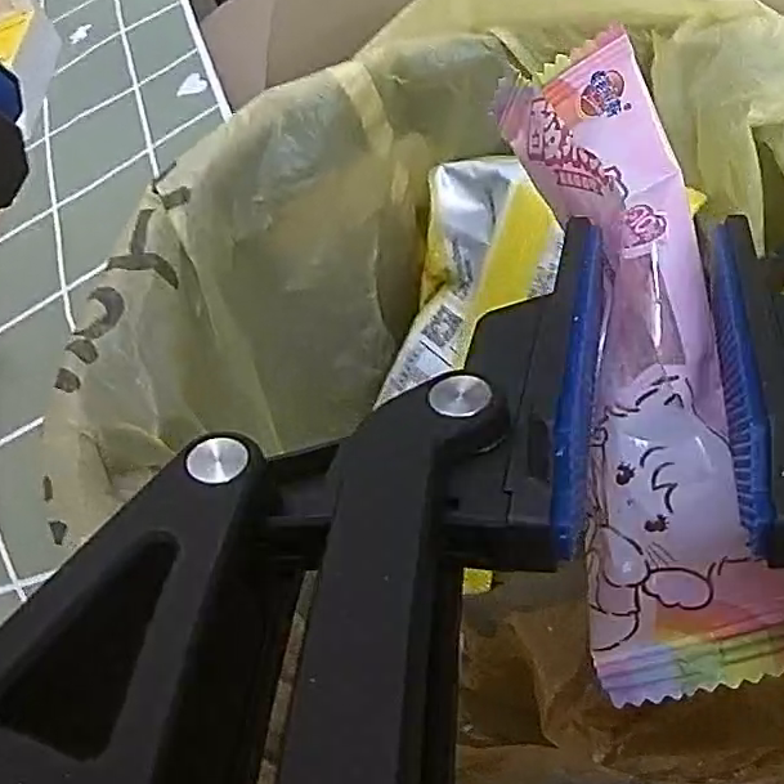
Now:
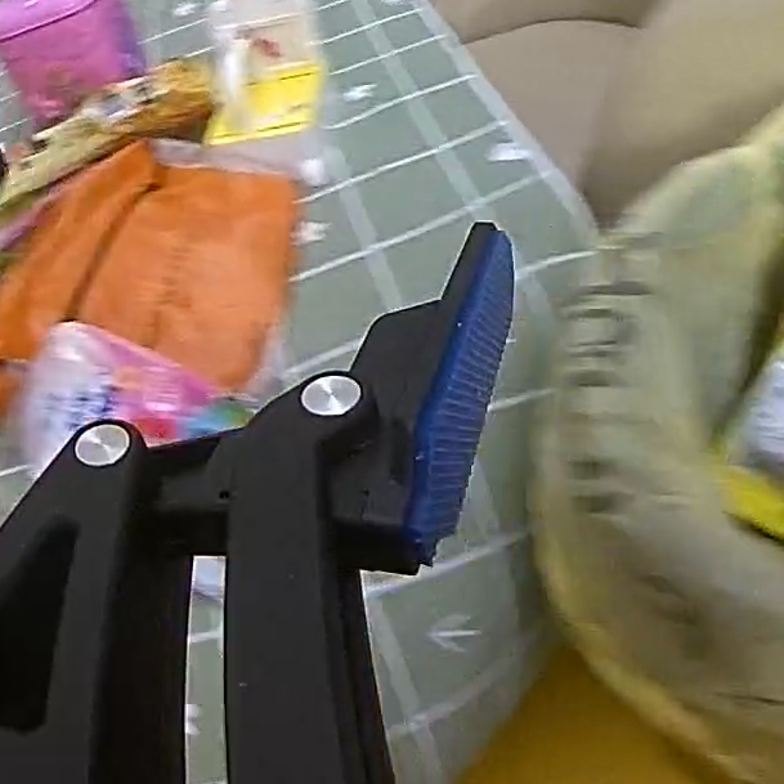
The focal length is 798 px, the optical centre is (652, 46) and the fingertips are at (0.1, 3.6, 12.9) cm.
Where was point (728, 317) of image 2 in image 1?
[342, 287]
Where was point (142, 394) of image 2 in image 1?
out of view
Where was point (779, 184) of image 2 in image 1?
[390, 109]
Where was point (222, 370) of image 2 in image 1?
out of view
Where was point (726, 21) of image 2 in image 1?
out of view
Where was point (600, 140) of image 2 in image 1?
[270, 61]
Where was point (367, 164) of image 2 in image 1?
[66, 114]
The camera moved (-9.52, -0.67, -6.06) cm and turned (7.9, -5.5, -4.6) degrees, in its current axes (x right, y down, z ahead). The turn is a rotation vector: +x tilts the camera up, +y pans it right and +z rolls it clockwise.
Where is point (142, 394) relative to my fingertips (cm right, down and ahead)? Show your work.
Match in image 1: out of view, so can't triangulate
Depth by eye ≈ 19.8 cm
Right of the camera ≈ -16.3 cm
Down from the camera ≈ 11.1 cm
From the fingertips = (right, down, depth) - fingertips = (-16.3, 11.1, 19.8) - (0.1, 3.6, 12.9) = (-16.4, 7.5, 6.9) cm
Is that point where the fingertips would close? no
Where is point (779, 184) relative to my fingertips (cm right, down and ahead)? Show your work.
Match in image 1: (390, 109)
Lens distortion: small
Without the rotation = (390, 109) rotated by (-7.9, 5.5, 4.6) degrees = (460, 200)
Disparity in x = 460 - 779 = -319 px
Pixels from centre = 460 - 652 = -192 px
Depth = (focal length · move right - pixels from centre · move ahead) / disparity = (798 · (-9.52) - (-192) · (-6.06)) / (-319) = (-7596.96 - 1163.52) / (-319) = -8760.48 / (-319) = 27.5 cm
Right of the camera ≈ 4.5 cm
Down from the camera ≈ 4.9 cm
From the fingertips = (right, down, depth) - fingertips = (4.5, 4.9, 27.5) - (0.1, 3.6, 12.9) = (4.4, 1.3, 14.6) cm
Is that point where the fingertips would close? no
